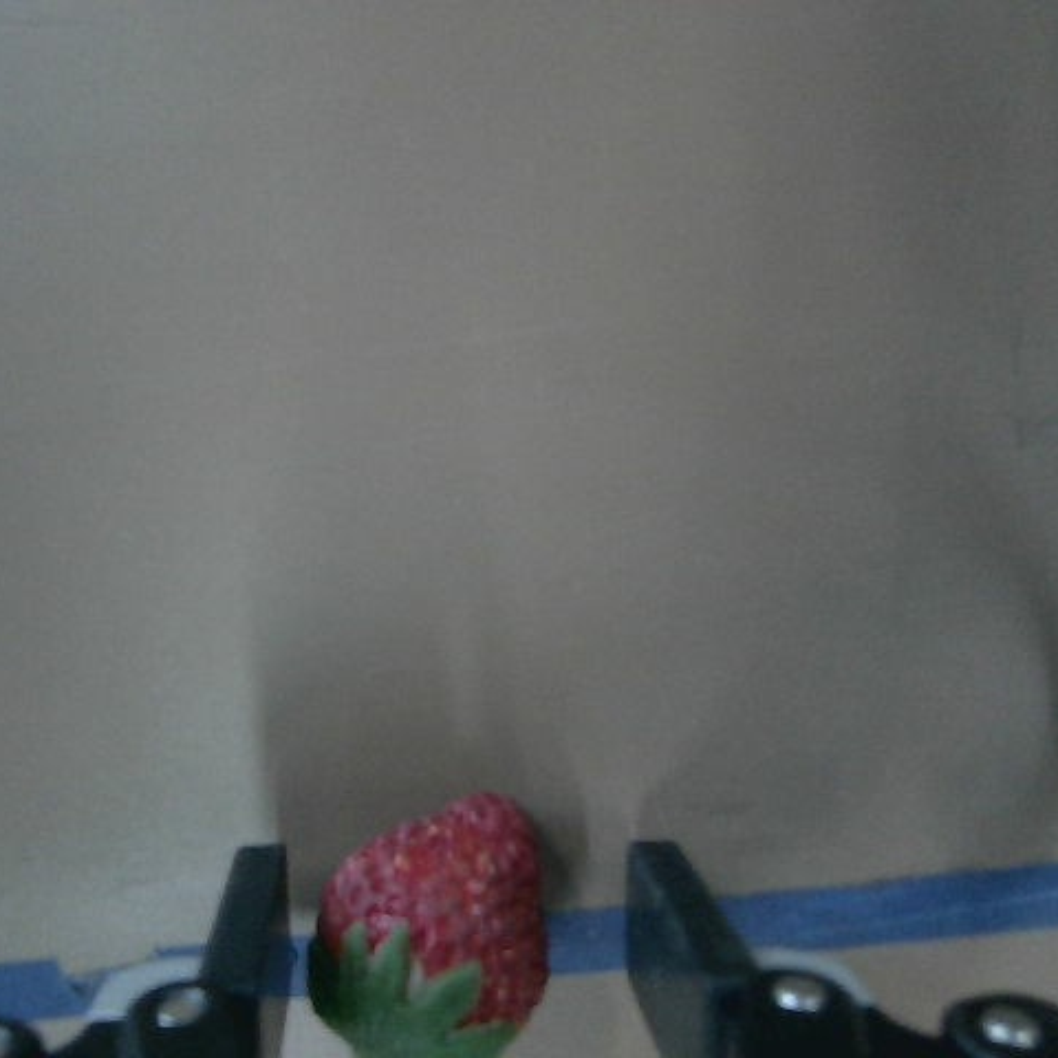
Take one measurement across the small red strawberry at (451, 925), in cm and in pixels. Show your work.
Actual span ≈ 3.0 cm
Edges: (318, 925), (543, 925)
Apparent span = 543 − 318 = 225 px
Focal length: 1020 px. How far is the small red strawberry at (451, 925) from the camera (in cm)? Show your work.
Depth = focal length × actual span / apparent span = 1020 × 3.0 / 225 = 13.6 cm
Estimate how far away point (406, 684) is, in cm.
15.6
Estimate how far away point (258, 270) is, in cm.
15.3
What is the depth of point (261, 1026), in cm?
11.9
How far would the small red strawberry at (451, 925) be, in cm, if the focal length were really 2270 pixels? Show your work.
Depth = focal length × actual span / apparent span = 2270 × 3.0 / 225 = 30.3 cm
